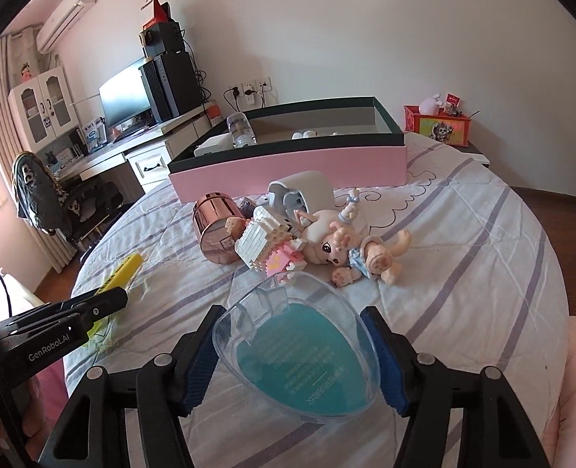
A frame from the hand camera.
Of the surface at (141, 162) and the surface at (407, 135), the lower depth value goes to the surface at (407, 135).
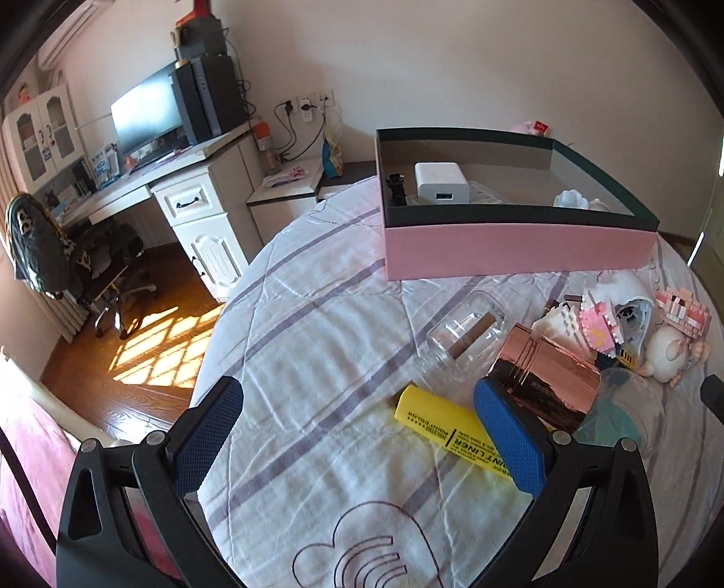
Of the surface at (470, 285) and the surface at (140, 359), the lower depth value goes to the surface at (470, 285).
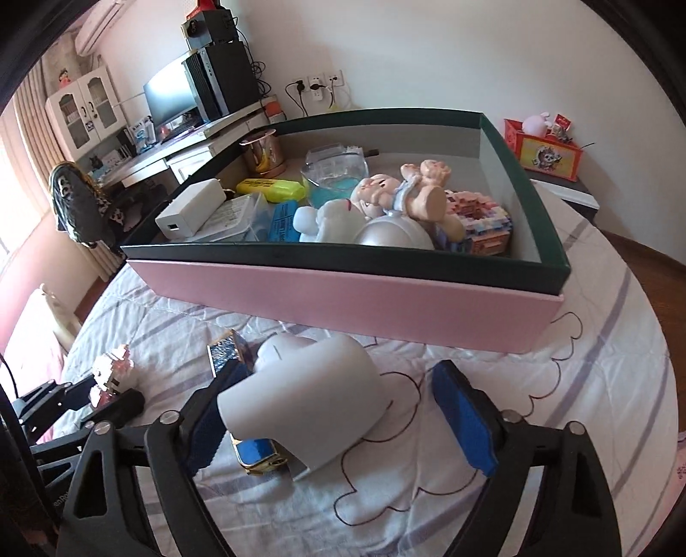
Of the surface at (392, 328) and the surface at (324, 405), the lower depth value goes to the surface at (324, 405).
